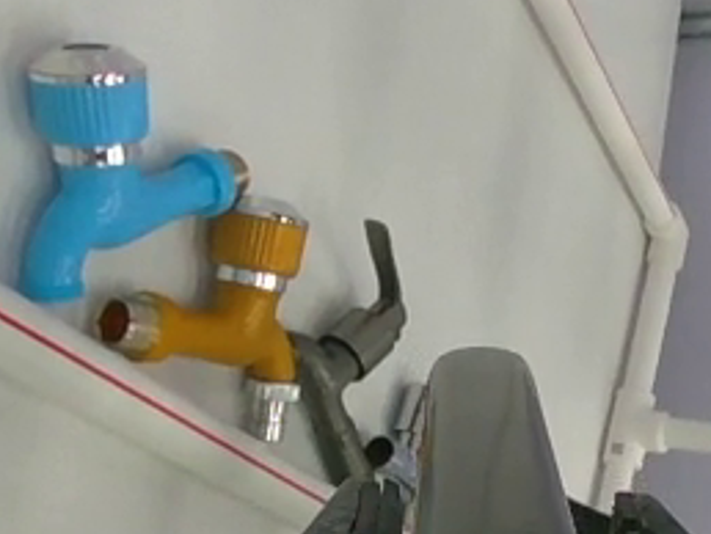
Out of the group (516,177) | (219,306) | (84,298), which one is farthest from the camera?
(516,177)

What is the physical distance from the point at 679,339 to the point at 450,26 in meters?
0.458

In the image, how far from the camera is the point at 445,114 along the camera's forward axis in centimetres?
64.4

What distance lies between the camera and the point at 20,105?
40.0 cm

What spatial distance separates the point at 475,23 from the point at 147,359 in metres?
0.344

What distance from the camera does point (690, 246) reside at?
0.999 metres

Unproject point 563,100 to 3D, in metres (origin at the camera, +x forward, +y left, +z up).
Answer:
(0.788, -0.152, 0.121)

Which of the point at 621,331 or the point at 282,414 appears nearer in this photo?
the point at 282,414

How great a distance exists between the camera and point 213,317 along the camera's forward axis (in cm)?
45.6

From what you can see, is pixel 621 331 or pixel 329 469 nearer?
pixel 329 469

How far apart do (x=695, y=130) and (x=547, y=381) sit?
38.7 centimetres

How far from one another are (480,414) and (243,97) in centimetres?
34.3

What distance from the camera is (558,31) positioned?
0.743 m

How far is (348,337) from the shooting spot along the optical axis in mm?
532

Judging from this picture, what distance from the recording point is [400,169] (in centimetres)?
60.5

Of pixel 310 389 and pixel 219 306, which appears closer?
pixel 219 306

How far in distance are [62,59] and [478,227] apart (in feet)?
1.133

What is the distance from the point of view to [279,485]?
0.486m

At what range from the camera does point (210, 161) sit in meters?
0.449

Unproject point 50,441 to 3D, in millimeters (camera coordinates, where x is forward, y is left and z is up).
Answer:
(410, 109, -64)

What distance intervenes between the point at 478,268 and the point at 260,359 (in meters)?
0.240

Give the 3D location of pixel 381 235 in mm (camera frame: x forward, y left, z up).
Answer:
(528, -14, 15)

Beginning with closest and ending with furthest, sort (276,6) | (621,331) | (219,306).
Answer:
(219,306) < (276,6) < (621,331)
